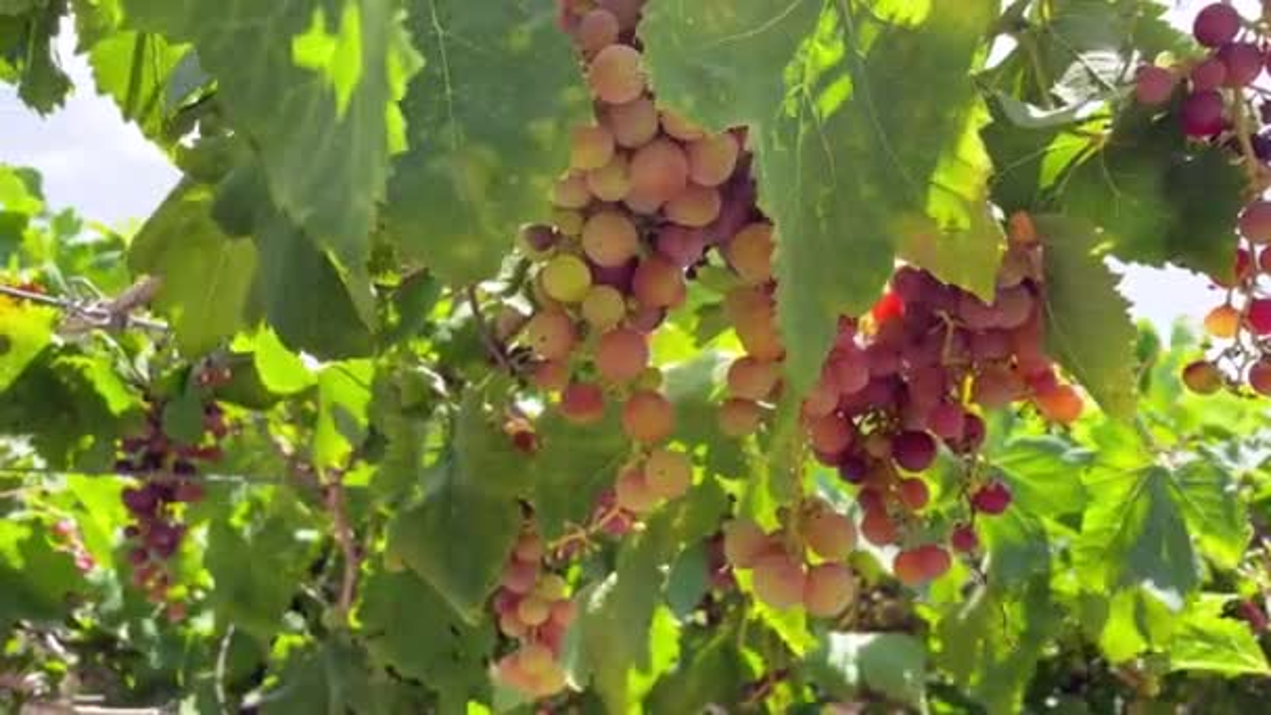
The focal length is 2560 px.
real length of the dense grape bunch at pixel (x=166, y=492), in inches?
~6.4 inches.
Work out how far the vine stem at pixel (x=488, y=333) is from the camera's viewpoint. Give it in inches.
~42.2 inches.
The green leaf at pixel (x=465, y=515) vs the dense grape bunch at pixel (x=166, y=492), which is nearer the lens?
The green leaf.
